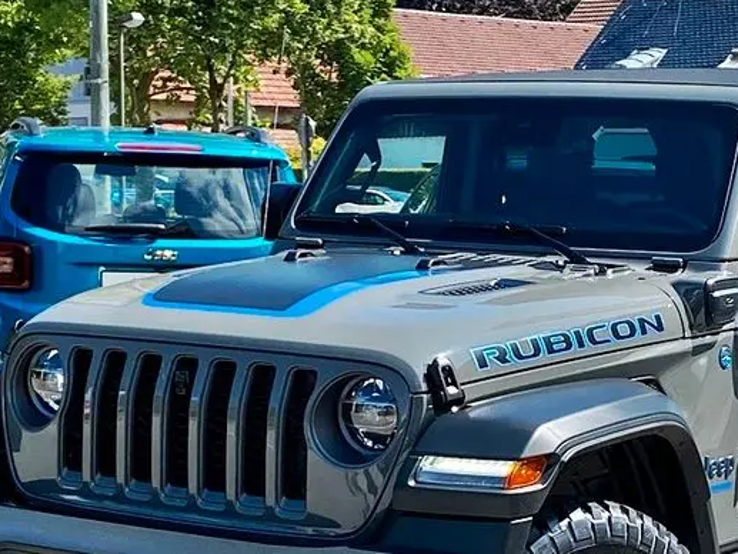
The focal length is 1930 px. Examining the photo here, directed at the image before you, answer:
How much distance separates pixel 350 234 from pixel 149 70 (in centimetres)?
3587

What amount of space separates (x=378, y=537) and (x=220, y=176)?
5.47m

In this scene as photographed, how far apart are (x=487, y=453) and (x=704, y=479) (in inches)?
37.7

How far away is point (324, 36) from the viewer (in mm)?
41843

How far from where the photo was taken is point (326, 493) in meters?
4.64

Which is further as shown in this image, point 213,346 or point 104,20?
point 104,20

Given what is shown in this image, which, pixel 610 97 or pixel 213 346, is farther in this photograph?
pixel 610 97

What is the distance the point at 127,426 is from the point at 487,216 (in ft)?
4.96

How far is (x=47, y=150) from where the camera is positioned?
9.71 m

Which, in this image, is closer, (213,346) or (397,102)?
(213,346)

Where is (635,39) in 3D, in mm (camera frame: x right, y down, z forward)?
(6890, -6140, 49611)

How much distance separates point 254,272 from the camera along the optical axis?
18.2ft

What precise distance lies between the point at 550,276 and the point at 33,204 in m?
4.75

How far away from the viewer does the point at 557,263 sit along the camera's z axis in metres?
5.60

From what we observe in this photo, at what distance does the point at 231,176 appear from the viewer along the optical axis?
9.92 meters

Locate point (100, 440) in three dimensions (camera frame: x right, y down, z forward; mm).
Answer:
(-694, 424, 5028)

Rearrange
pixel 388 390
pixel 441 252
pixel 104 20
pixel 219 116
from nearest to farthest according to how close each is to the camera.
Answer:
pixel 388 390
pixel 441 252
pixel 104 20
pixel 219 116

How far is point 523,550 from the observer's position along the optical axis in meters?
4.58

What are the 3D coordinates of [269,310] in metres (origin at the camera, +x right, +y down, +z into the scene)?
(-0.26, 0.09, 4.97)

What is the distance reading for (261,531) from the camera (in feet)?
15.5

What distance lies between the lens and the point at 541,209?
5.89m

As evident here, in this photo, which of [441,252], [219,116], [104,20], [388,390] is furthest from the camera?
[219,116]

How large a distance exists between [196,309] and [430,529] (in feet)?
3.14
